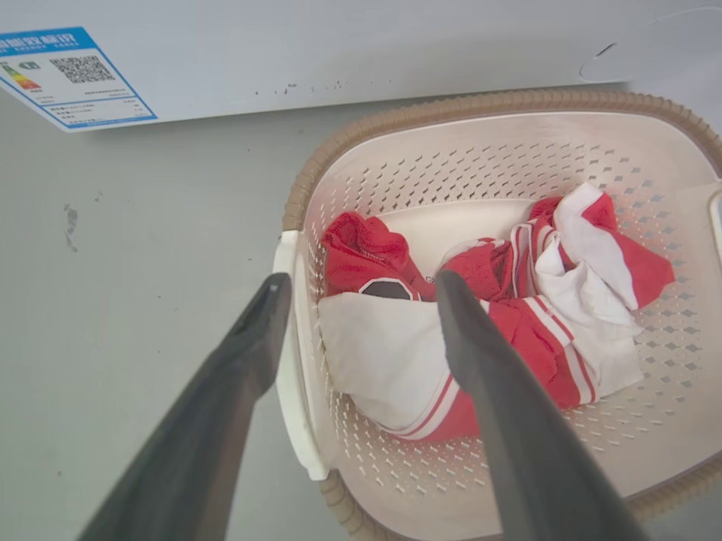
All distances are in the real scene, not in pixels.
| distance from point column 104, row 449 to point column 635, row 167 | 19.3 inches |
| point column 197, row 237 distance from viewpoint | 13.6 inches |
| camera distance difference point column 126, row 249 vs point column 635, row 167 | 2.2 inches |
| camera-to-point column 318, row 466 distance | 6.9 inches |
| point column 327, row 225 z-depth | 11.7 inches |
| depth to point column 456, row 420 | 11.1 inches |
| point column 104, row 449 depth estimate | 12.0 inches |
